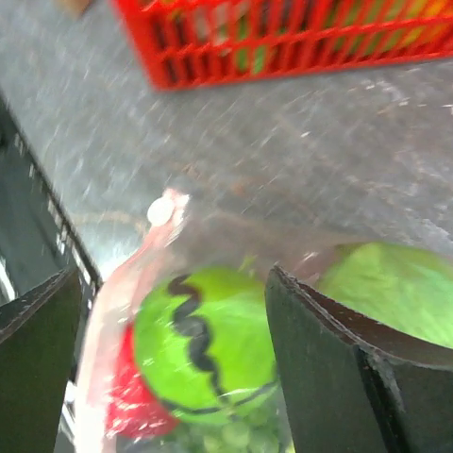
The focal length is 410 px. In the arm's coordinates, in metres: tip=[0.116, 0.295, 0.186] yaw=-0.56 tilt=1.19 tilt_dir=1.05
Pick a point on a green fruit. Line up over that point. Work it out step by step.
Green fruit: at (203, 337)
Going straight down, the gripper lands at: (183, 292)
Offset right in the picture ≈ 0.009 m
Offset up in the picture ≈ -0.020 m
Picture right, in the arm's axes = (cos(yaw), sin(yaw)) = (cos(-0.56), sin(-0.56)) = (0.847, -0.531)
Picture up, in the arm's axes = (-sin(yaw), cos(yaw)) = (0.531, 0.847)
Move = offset right × picture right + offset up × picture up = 0.009 × (0.847, -0.531) + (-0.020) × (0.531, 0.847) = (-0.003, -0.022) m
New position = tip + move = (0.116, 0.295) + (-0.003, -0.022) = (0.113, 0.273) m
Distance to move = √((-0.003)² + (-0.022)²) = 0.022 m
Lined up before moving (within 0.02 m)? 0.022 ≥ 0.02, so no
